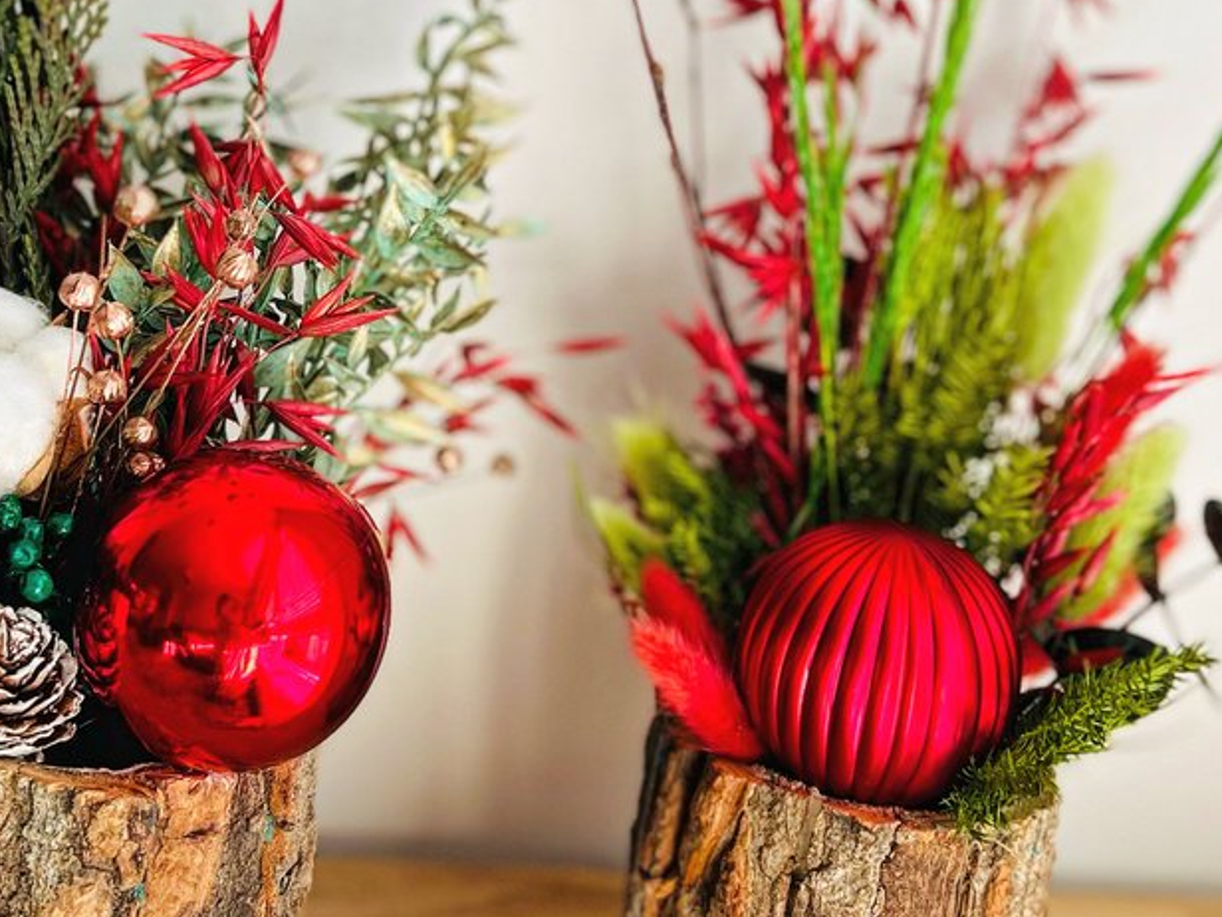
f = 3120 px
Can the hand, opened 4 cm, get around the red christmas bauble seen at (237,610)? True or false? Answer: False.
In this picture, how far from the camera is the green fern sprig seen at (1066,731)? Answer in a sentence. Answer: In this image, the depth of the green fern sprig seen at (1066,731) is roughly 59.1 cm.
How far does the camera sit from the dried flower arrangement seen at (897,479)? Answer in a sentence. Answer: The dried flower arrangement seen at (897,479) sits 64.8 cm from the camera.
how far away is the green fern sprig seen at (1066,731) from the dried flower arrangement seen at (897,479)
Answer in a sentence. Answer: The segment joining the dried flower arrangement seen at (897,479) and the green fern sprig seen at (1066,731) has a length of 7.5 cm.
